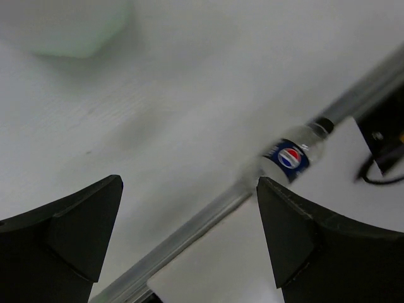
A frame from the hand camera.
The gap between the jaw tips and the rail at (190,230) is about 23.1 cm.
